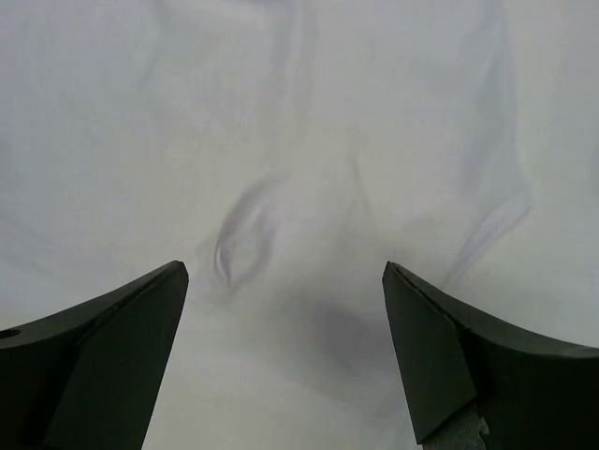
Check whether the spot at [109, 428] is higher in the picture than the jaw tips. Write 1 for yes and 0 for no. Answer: 0
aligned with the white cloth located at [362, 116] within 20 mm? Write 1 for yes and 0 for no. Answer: 0
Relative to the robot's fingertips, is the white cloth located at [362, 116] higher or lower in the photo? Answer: higher
